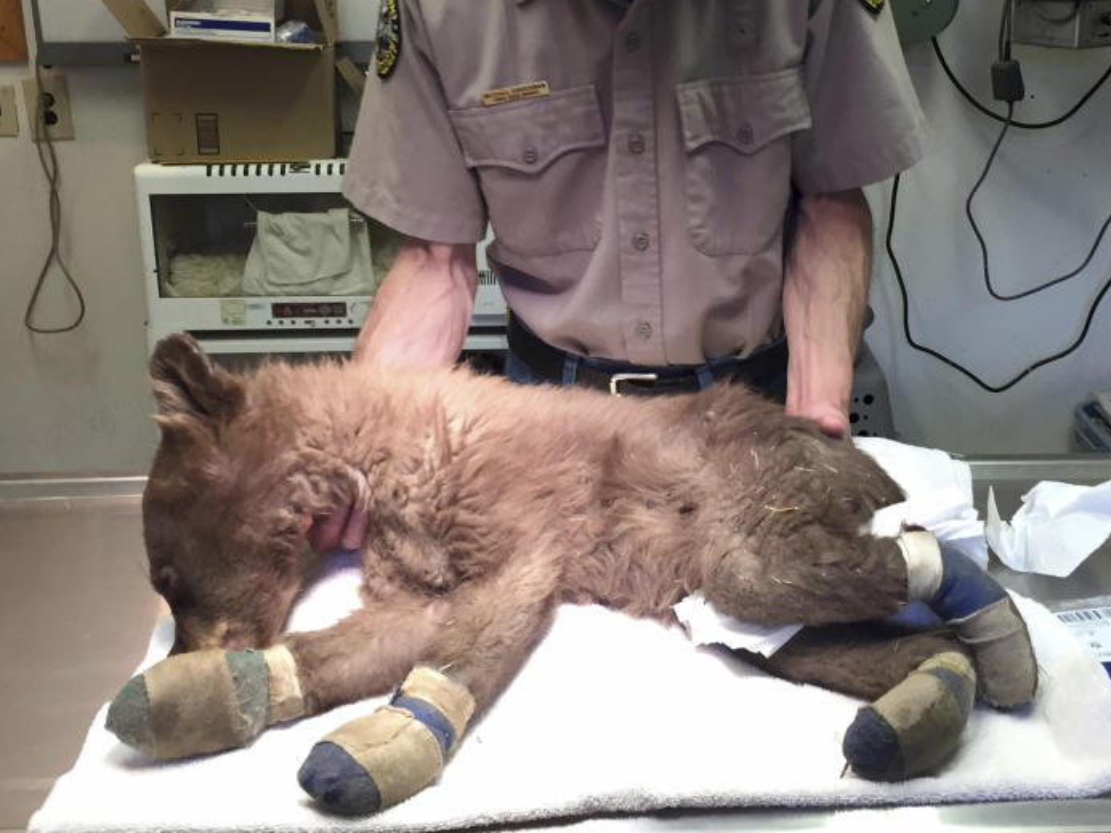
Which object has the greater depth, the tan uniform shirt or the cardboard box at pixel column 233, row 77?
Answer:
That's the cardboard box.
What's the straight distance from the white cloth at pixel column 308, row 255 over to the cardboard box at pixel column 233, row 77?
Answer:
Around 0.26 metres.
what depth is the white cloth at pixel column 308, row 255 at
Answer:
I'd say 2.33 metres.
